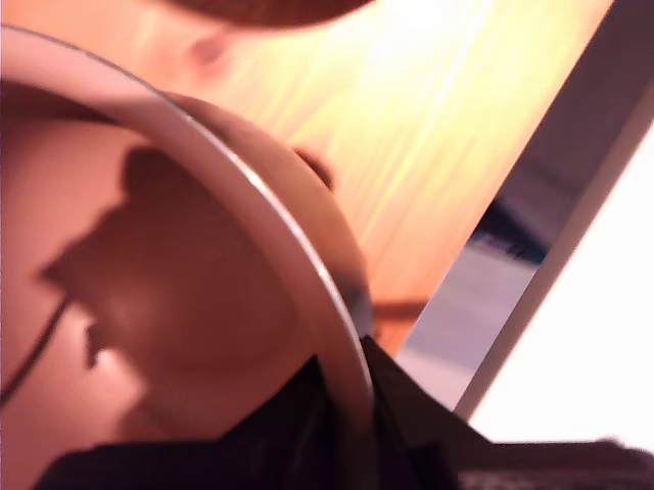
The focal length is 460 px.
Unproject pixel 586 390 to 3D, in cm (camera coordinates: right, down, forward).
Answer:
(15.1, 8.7, 27.5)

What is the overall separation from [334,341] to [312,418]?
1.5 cm

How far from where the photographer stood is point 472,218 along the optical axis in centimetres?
23.0

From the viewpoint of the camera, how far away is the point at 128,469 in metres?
0.055

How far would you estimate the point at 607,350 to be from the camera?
26.6 cm

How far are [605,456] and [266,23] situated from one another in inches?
7.67

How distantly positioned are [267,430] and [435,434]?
2.9 cm

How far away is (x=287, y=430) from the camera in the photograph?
82 mm

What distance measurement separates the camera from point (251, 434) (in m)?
0.081

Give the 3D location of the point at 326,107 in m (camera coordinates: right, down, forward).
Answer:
(-0.002, -0.061, 0.209)

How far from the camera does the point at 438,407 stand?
0.295 feet

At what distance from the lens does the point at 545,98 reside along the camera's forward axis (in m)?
0.212

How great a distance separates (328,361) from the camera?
0.317ft

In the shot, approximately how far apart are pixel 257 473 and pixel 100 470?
1.9cm

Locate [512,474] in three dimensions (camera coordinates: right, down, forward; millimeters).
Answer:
(20, 26, 52)

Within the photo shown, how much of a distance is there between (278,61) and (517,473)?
0.617ft

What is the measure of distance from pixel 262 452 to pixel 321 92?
6.91 inches

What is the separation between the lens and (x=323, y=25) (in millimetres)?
198
